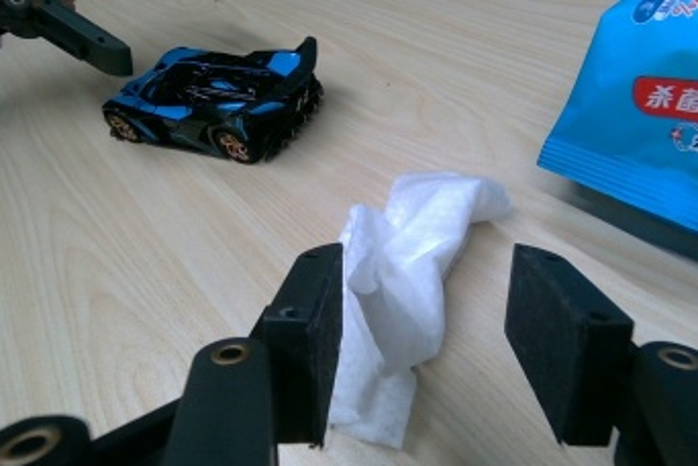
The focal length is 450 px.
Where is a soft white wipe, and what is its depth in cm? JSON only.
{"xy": [403, 242], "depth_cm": 15.5}
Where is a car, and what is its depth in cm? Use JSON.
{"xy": [219, 105], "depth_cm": 22.4}
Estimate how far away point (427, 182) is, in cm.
16.6
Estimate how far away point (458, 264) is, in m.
0.166
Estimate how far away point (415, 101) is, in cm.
23.7
